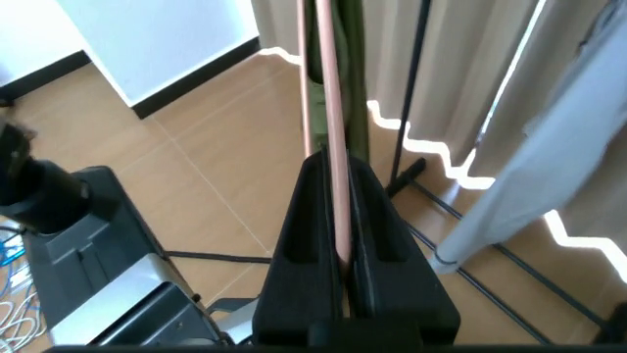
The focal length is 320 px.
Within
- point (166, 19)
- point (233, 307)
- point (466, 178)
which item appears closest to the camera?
point (233, 307)

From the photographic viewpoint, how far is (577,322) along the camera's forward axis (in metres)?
0.861

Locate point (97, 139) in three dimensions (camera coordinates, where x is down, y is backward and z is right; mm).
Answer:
(-185, -1577, -1072)

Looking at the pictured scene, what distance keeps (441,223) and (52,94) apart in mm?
2197

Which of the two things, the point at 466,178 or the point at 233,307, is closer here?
the point at 233,307

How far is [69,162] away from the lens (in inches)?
60.17

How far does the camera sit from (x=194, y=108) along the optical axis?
1.581m

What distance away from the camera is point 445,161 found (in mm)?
1136

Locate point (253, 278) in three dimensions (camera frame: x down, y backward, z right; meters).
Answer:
(0.346, -1.076, -0.198)

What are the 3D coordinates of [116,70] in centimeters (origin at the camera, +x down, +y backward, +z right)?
(-49.6, -146.7, -91.1)

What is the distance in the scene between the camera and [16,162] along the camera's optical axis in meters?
0.350

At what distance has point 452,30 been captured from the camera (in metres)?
0.783

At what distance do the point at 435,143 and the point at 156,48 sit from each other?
1.359m

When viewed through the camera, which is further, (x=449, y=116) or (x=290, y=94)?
(x=290, y=94)

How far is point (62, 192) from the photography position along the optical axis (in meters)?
0.398

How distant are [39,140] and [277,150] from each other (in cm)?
131.5

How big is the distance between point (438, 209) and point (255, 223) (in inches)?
25.67

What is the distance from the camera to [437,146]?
114.4 cm

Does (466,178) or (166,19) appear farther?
(166,19)

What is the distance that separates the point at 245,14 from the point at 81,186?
156.1 cm

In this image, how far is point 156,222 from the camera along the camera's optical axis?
4.163ft

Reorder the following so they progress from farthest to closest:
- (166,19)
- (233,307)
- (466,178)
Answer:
1. (166,19)
2. (466,178)
3. (233,307)

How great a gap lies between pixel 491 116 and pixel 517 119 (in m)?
0.069
